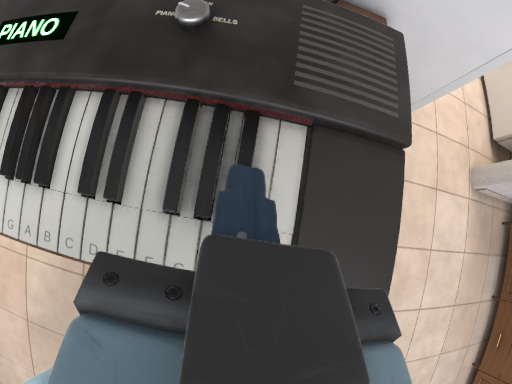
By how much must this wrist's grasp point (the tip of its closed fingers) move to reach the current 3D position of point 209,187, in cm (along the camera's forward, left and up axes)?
(2.6, 2.5, -0.1)

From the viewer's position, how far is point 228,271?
48mm

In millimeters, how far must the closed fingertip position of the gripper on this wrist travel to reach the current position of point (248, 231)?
56

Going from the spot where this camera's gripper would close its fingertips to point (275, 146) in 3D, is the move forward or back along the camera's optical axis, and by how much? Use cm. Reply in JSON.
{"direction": "forward", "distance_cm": 4.7}

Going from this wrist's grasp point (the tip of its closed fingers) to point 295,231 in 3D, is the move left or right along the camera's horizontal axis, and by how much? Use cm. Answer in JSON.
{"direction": "right", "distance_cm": 3.9}

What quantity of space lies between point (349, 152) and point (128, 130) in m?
0.175

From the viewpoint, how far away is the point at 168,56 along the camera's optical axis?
0.180 meters

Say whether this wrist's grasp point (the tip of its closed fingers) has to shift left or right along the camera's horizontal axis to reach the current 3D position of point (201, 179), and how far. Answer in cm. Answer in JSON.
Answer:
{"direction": "left", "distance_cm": 3.1}

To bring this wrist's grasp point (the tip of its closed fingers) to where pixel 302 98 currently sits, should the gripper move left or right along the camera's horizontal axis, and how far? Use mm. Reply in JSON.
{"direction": "right", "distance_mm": 44}

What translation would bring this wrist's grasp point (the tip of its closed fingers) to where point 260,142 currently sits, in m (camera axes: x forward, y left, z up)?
(0.046, -0.011, 0.035)

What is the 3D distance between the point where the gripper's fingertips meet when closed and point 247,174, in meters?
0.017

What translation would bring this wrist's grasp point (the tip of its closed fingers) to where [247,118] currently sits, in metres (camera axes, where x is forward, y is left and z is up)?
(0.034, -0.001, 0.051)

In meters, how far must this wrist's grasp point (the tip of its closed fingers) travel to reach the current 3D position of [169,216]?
0.068

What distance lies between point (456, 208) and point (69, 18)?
1580mm

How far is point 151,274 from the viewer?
0.067m

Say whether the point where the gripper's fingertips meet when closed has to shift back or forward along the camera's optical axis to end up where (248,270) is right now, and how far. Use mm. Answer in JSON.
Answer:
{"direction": "back", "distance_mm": 109}

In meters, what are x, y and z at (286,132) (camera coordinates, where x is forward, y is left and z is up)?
(0.208, -0.024, 0.048)

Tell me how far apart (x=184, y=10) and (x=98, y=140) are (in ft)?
0.389

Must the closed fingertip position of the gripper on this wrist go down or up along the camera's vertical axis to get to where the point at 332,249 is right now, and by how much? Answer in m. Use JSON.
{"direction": "down", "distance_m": 0.049}

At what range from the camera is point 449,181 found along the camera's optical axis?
3.689ft
